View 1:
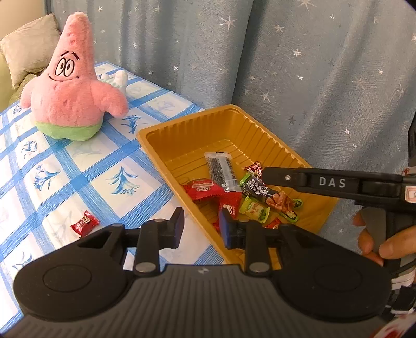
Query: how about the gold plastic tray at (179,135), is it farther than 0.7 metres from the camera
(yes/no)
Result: No
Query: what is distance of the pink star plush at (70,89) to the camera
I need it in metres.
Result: 0.25 metres
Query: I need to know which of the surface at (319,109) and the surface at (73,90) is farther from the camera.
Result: The surface at (319,109)
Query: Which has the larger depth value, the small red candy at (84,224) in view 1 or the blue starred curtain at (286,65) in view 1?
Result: The blue starred curtain
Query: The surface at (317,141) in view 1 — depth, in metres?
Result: 0.38 metres
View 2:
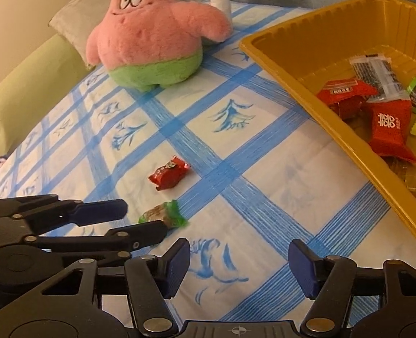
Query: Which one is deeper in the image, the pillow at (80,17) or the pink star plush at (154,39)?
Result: The pillow
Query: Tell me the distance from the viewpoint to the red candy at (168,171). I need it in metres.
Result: 0.26 metres
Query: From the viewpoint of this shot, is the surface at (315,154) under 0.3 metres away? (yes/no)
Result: Yes
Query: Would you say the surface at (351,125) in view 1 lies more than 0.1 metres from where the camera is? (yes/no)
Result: Yes
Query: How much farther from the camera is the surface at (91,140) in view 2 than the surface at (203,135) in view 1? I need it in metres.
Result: 0.07 metres
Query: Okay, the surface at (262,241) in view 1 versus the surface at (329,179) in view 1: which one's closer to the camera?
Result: The surface at (262,241) in view 1
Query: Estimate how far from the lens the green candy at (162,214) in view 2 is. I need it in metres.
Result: 0.24 metres
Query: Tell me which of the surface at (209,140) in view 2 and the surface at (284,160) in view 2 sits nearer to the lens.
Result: The surface at (284,160) in view 2
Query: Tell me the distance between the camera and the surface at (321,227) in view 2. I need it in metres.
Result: 0.18 metres
